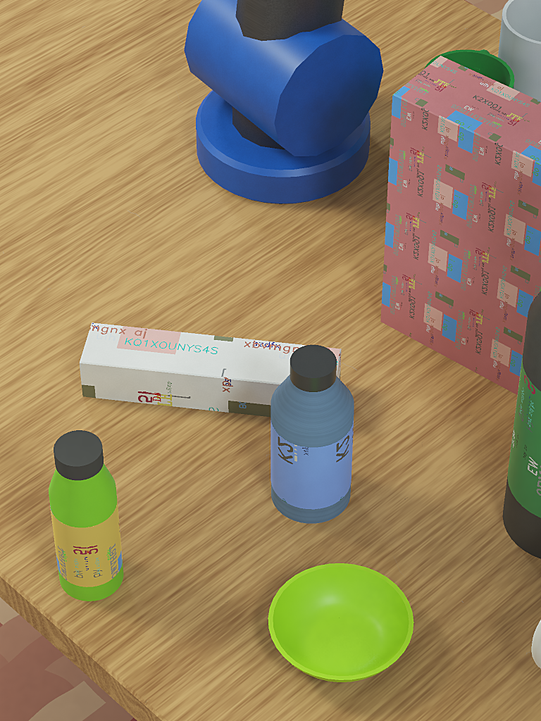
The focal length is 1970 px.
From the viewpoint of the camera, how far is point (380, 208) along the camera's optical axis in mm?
1558

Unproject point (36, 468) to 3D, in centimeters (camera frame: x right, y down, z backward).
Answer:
(-16.2, 7.5, -136.6)

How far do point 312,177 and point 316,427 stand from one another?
0.33 meters

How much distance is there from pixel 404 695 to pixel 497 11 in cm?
223.0

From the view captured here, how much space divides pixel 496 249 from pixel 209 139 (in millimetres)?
318

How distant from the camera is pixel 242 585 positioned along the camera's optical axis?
1294mm

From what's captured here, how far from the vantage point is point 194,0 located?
175.6 cm

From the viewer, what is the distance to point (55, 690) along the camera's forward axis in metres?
2.34

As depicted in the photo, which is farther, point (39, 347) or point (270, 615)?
point (39, 347)

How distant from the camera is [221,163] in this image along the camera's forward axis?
61.11 inches

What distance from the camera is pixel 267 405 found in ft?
4.56

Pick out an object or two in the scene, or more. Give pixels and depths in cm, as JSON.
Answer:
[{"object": "bowl", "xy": [340, 622], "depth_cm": 126.7}]

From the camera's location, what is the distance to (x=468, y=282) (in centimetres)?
137.7

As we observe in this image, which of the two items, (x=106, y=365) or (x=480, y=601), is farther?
(x=106, y=365)

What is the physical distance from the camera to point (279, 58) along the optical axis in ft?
4.85

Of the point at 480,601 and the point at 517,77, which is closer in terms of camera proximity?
the point at 480,601

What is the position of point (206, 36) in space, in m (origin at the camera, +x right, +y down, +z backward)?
(-0.049, -0.251, -1.525)

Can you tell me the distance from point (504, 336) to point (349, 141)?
0.842 ft
